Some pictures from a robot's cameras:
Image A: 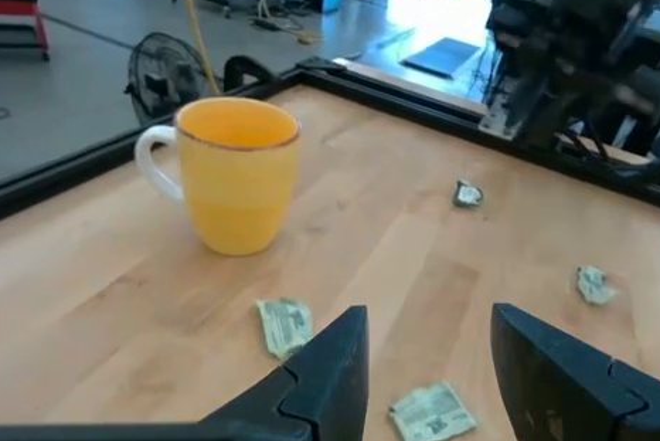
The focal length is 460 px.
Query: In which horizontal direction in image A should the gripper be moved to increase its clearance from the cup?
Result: Right.
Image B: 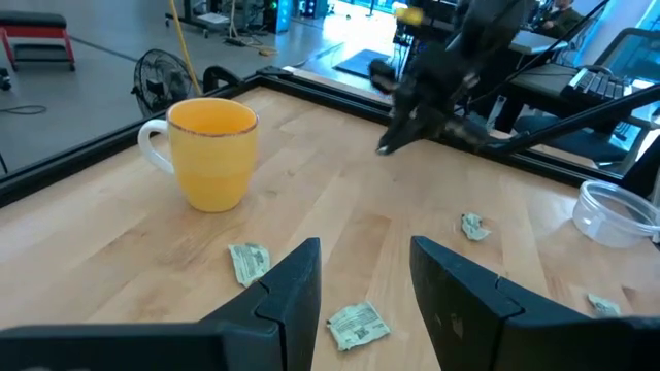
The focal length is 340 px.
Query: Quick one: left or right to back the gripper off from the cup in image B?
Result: Right.
